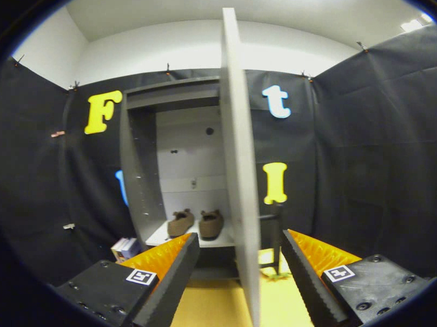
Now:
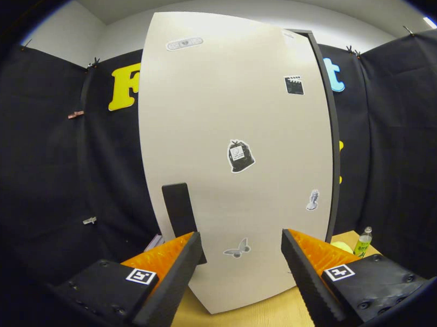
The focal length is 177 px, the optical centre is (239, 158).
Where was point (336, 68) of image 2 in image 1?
[284, 95]
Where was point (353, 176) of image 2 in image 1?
[299, 194]
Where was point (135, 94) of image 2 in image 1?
[108, 120]
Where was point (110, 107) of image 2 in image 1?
[86, 131]
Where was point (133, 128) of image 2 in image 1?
[106, 150]
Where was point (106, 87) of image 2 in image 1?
[84, 111]
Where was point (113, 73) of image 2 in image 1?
[90, 99]
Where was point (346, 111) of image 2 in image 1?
[290, 135]
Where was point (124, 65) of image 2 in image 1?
[99, 92]
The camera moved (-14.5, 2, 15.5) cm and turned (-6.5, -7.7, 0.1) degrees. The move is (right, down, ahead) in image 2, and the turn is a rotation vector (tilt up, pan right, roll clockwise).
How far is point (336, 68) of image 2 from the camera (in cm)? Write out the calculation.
Match in image 1: (284, 95)
Lens distortion: too large to triangulate
Estimated depth ≈ 80.3 cm
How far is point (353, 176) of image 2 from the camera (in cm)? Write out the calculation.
Match in image 1: (299, 194)
Lens distortion: too large to triangulate
Estimated depth ≈ 87.5 cm
